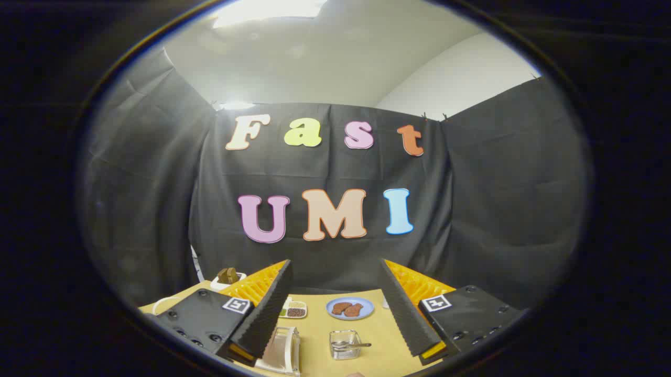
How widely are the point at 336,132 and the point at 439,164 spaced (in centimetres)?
74.0

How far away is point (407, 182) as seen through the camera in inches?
39.78

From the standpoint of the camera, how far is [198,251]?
0.740 metres

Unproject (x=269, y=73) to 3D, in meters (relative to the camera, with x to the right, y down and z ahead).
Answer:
(-0.910, -1.864, 1.574)

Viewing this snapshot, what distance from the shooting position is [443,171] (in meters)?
1.010

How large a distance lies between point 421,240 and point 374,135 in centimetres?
81.4

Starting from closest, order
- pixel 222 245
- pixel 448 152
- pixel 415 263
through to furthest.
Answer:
pixel 222 245 → pixel 415 263 → pixel 448 152

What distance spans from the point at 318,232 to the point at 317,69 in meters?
2.271

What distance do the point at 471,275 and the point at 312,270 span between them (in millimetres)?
954

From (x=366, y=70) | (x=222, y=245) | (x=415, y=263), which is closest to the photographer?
(x=222, y=245)

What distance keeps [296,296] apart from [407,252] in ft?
2.188

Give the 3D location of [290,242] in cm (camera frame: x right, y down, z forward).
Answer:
(-24.9, 28.6, 85.1)

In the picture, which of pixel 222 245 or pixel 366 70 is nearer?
pixel 222 245

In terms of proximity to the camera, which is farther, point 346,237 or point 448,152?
point 448,152

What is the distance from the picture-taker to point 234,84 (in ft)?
5.171

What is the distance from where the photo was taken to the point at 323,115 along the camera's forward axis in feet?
3.442

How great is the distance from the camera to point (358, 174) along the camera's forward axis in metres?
0.983

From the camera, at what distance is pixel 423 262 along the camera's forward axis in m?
0.907

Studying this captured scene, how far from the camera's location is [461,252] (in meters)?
0.815

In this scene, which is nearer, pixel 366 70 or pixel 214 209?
pixel 214 209

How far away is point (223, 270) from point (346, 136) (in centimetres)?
106.1

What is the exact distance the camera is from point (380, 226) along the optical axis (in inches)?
36.57

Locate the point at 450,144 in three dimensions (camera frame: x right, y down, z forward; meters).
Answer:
(0.822, -0.429, 1.008)
